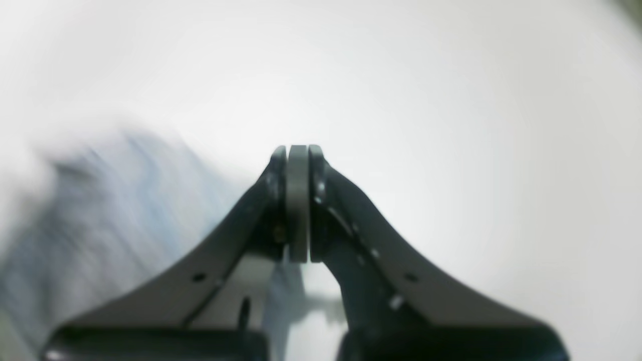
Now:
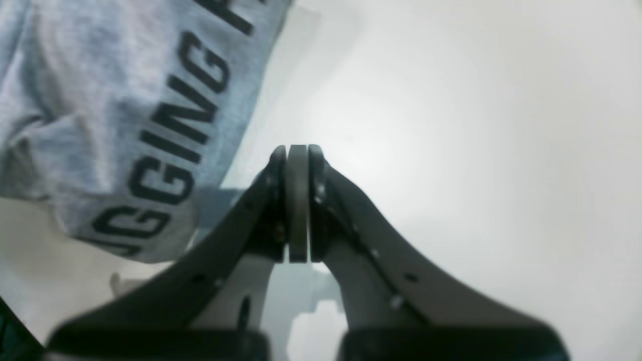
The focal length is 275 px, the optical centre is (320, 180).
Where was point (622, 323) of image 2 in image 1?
out of view
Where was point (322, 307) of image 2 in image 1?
out of view
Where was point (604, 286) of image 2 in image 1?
out of view
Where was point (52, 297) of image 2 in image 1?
out of view
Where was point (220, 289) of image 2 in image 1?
on the gripper
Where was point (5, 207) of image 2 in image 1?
out of view
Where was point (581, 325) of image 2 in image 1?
out of view
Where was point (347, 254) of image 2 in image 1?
on the gripper
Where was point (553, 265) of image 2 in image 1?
out of view
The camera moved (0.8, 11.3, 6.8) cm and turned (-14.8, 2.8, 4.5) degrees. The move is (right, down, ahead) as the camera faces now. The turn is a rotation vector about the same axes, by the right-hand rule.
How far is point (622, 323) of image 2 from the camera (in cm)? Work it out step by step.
Same point in image 1: out of view, so can't triangulate
Estimated depth ≈ 18.4 cm
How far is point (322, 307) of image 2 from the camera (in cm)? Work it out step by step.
Same point in image 1: out of view, so can't triangulate
Estimated depth ≈ 17.7 cm
